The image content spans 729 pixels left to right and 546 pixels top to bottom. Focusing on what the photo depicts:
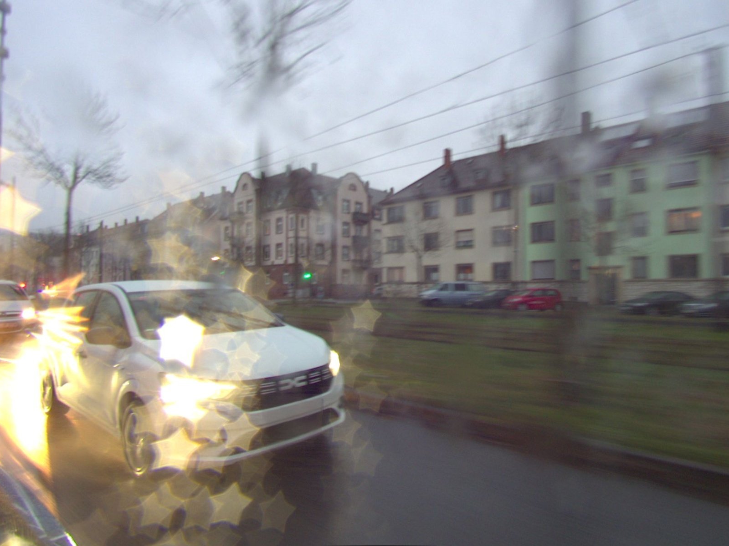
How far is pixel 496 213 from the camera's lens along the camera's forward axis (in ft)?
131

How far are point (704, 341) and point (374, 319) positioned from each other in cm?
1089

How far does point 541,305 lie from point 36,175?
26.0 meters

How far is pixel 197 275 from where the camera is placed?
7695 centimetres

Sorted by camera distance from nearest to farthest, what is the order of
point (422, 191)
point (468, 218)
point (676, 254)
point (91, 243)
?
point (676, 254), point (468, 218), point (422, 191), point (91, 243)

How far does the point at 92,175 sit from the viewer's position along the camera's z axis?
1847 cm

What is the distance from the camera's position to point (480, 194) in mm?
41216

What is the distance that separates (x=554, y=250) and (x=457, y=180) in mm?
12614

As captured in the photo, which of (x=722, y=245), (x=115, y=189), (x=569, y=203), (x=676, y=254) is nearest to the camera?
(x=722, y=245)

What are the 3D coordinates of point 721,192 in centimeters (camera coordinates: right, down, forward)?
(1052, -231, 1293)

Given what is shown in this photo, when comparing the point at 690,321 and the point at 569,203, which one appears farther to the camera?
the point at 569,203

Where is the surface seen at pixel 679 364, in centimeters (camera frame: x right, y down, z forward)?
(508, 143, 712)

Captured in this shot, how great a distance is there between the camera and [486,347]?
8.86 metres

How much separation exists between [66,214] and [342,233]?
48.1 metres

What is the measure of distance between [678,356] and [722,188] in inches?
327

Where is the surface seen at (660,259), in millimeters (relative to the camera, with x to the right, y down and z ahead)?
(20914, -922, 31172)

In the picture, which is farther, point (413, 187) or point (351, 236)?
point (351, 236)

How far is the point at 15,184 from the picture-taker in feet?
74.9

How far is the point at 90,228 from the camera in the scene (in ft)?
176

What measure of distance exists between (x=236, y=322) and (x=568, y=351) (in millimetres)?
6498

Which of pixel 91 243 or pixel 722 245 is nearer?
pixel 722 245

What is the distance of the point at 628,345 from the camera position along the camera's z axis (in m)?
9.26

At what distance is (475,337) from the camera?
1093 centimetres
